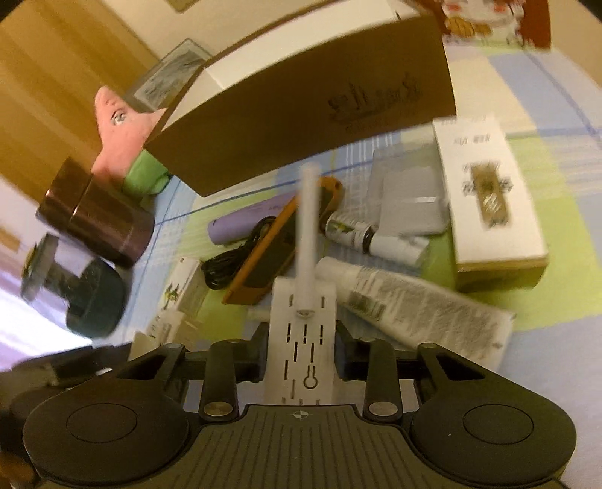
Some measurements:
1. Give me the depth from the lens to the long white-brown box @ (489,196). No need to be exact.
Approximately 6 inches.
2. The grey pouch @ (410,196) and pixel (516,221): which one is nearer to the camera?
Pixel (516,221).
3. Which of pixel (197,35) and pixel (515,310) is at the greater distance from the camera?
Pixel (197,35).
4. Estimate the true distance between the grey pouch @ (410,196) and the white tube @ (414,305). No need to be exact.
Approximately 4 inches.
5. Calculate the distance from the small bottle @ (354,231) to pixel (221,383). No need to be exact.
Approximately 6 inches.
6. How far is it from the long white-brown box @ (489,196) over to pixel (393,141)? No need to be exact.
Approximately 5 inches.
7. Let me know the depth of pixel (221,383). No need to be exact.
Approximately 3 inches.
